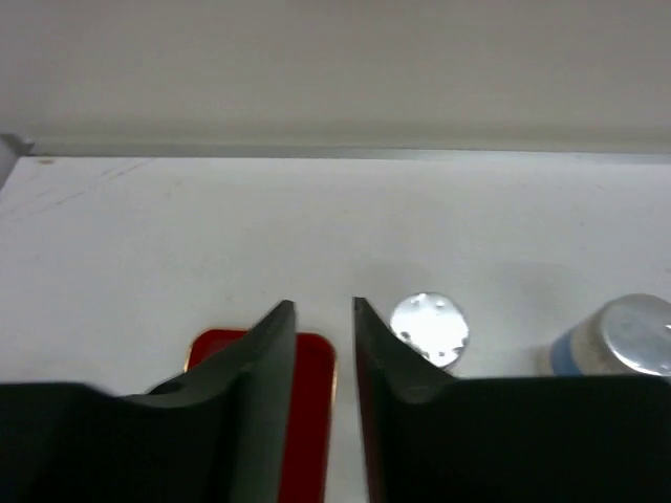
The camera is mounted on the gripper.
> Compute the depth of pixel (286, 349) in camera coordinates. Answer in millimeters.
121 mm
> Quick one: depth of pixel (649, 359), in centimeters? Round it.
27 cm
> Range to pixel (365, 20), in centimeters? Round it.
39 cm
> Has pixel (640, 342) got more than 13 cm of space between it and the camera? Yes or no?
yes
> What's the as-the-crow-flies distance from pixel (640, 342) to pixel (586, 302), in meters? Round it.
0.17 m
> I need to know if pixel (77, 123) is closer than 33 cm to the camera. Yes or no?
no
